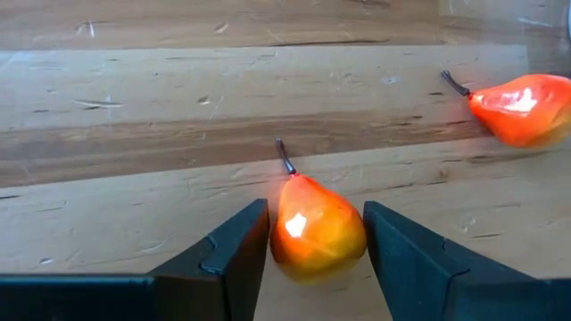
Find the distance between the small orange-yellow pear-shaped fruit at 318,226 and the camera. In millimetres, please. Approx. 87mm.
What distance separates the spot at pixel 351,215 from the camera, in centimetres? Approx. 9.1cm.
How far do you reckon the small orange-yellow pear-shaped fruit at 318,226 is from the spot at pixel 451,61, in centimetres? Approx. 10.1cm.
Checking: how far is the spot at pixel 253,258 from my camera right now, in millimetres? Approx. 79mm.
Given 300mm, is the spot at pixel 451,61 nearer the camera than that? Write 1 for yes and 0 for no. 1
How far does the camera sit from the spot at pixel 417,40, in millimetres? Approx. 126mm.
